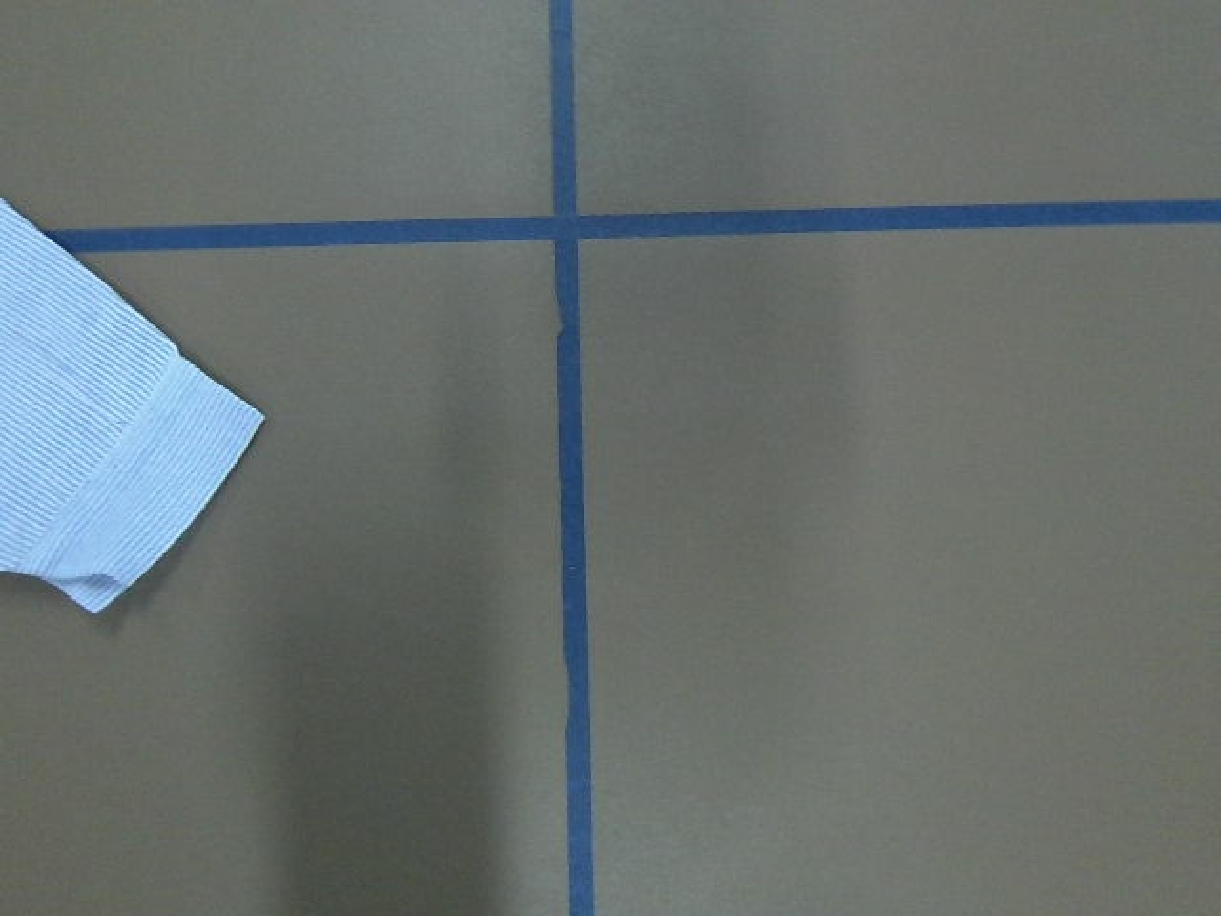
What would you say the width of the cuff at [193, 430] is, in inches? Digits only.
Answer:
1.7
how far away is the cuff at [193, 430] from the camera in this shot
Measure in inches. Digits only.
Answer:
14.2
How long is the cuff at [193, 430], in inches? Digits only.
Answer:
4.0
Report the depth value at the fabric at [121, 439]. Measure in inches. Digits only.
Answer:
14.1
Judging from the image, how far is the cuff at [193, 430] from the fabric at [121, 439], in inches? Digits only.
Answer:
1.1
